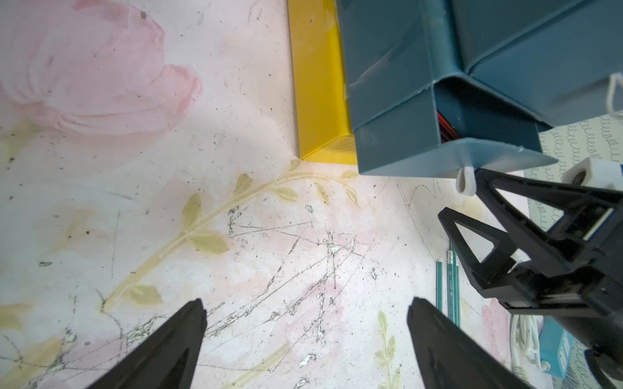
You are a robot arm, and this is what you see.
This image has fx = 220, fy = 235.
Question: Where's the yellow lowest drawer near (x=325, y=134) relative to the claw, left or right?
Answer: right

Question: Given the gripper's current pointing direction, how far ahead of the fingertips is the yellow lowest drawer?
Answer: 12.6 centimetres

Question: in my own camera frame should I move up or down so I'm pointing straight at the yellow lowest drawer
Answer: up

